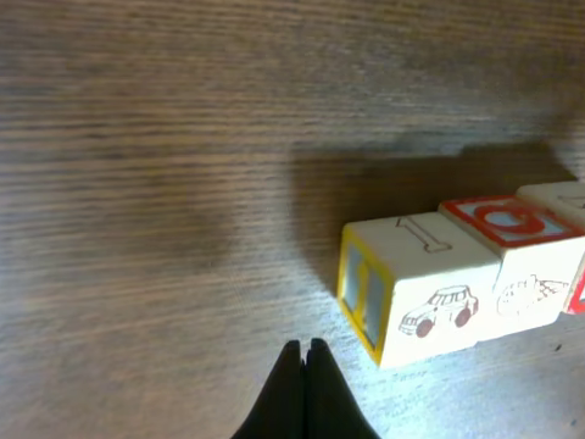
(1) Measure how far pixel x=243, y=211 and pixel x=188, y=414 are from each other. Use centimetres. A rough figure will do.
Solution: approx 7cm
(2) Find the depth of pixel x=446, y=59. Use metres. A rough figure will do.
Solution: Estimated at 0.10m.
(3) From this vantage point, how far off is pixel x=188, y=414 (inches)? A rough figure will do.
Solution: Its depth is about 5in.
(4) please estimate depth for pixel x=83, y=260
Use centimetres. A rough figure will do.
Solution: About 10cm.
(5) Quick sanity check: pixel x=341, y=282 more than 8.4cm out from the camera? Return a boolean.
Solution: true
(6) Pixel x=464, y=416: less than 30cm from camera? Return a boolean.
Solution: true
